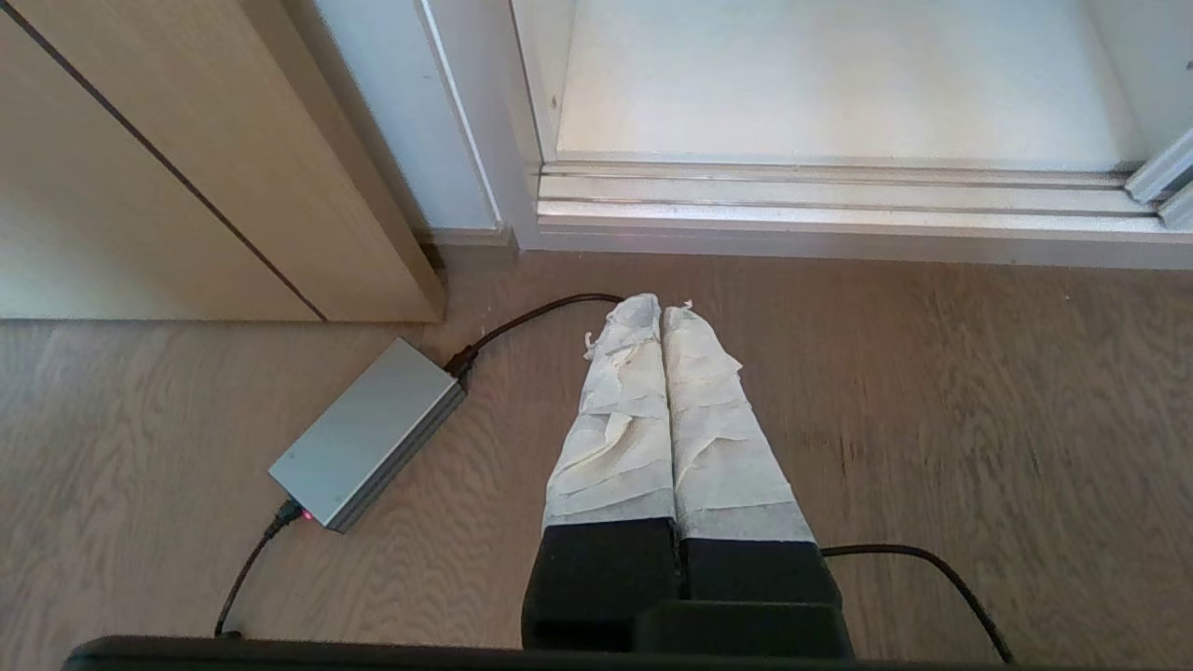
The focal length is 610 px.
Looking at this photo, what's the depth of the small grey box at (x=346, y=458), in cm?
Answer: 68.0 cm.
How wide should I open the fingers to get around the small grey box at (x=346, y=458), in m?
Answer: 0.108 m.
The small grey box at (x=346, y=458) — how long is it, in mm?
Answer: 207 mm.
